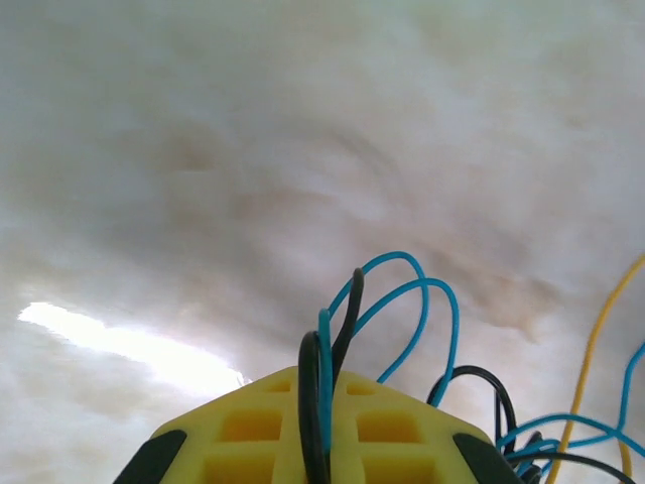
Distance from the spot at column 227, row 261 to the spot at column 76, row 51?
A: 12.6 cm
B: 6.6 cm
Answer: B
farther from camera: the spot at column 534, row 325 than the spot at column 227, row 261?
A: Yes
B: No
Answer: A
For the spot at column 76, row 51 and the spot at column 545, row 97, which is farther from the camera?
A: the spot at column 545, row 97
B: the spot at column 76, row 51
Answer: A
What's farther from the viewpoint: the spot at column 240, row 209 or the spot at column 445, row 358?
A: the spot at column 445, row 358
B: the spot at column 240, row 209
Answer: A
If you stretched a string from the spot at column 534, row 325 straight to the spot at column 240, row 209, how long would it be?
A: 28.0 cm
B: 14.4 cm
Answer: B
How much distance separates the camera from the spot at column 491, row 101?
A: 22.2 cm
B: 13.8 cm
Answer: B
